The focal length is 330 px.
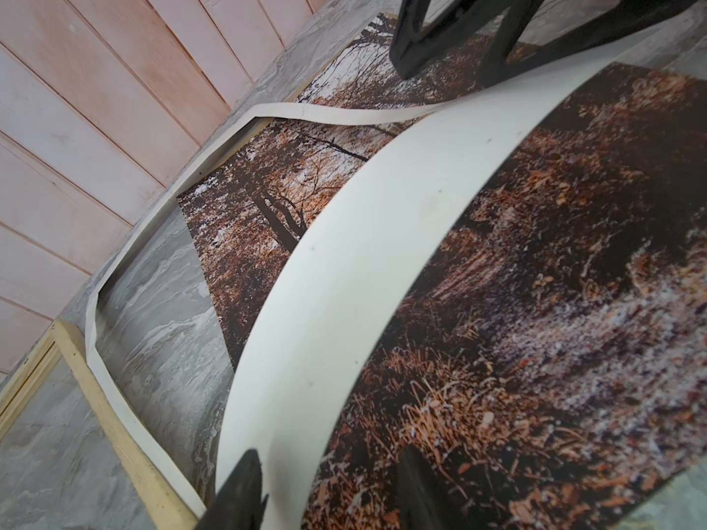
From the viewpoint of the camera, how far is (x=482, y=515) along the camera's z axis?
0.427 ft

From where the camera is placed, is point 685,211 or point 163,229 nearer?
point 685,211

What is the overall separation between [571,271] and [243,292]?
208mm

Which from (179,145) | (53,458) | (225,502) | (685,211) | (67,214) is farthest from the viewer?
(179,145)

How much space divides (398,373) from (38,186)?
43.3 cm

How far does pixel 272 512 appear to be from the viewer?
89 millimetres

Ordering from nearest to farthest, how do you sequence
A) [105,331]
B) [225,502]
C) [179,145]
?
[225,502] → [105,331] → [179,145]

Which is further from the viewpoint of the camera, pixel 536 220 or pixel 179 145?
pixel 179 145

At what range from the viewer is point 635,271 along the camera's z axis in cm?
15.4

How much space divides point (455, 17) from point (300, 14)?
46.8cm

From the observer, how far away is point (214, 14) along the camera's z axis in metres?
0.415

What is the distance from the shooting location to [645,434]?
0.408 ft

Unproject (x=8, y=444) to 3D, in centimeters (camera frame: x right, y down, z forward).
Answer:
(-34.3, 16.7, 29.5)

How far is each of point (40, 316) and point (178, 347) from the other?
0.270 metres

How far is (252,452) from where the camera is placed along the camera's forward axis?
0.089 metres

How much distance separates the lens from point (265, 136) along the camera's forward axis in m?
0.363

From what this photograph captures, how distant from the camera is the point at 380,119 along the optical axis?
28.8 cm

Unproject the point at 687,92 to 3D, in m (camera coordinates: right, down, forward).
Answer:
(0.171, -0.083, 0.187)

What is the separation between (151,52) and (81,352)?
1.067ft

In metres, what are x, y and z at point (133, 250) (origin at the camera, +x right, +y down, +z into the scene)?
(-0.265, -0.016, 0.377)

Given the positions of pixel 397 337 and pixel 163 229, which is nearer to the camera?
pixel 397 337

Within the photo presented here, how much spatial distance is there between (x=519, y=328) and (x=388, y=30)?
327mm

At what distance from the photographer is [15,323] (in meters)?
0.362
